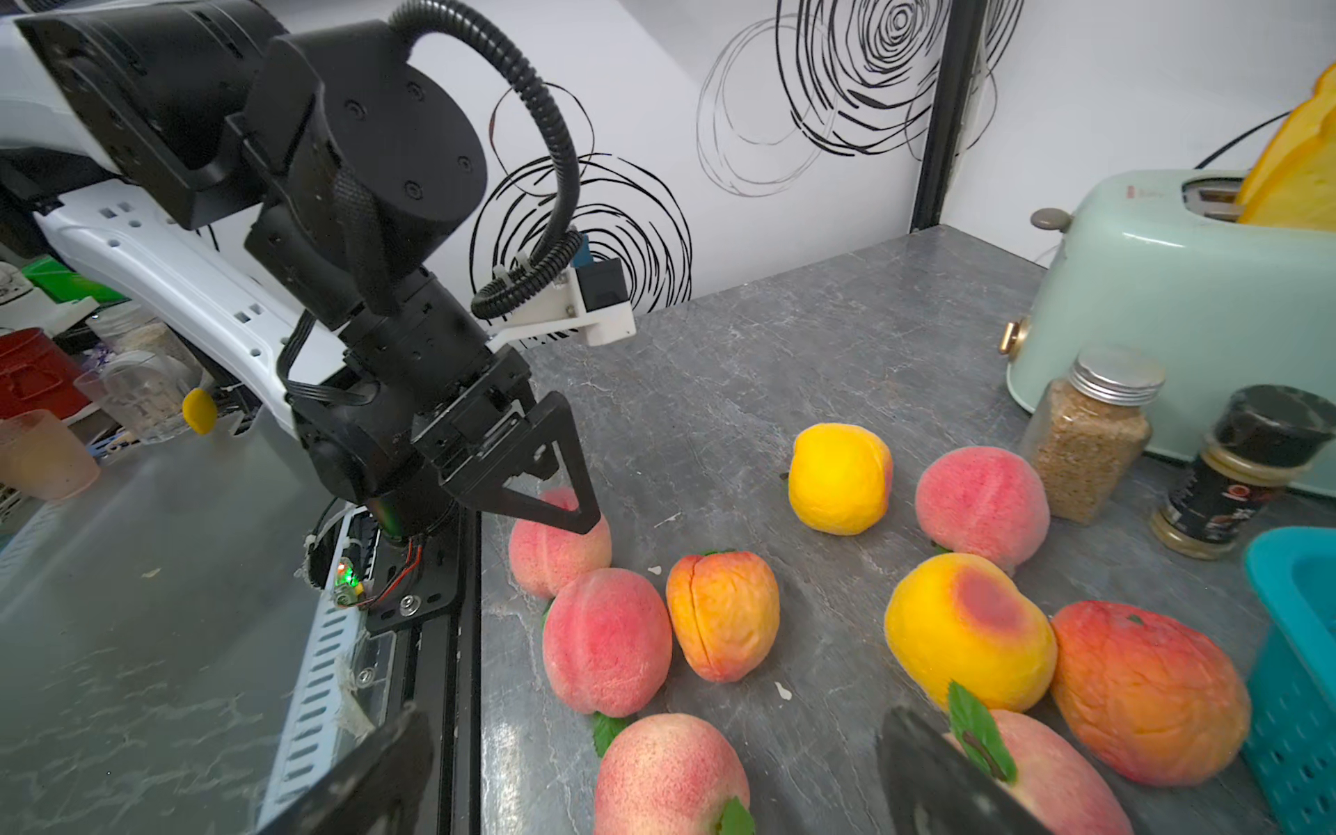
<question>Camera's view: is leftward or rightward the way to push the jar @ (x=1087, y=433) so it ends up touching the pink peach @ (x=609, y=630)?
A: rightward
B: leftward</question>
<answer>B</answer>
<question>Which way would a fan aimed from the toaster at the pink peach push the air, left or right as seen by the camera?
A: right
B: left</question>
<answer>B</answer>
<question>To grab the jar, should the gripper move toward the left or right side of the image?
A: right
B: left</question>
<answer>A</answer>
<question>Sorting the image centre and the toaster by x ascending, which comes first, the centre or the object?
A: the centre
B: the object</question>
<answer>A</answer>
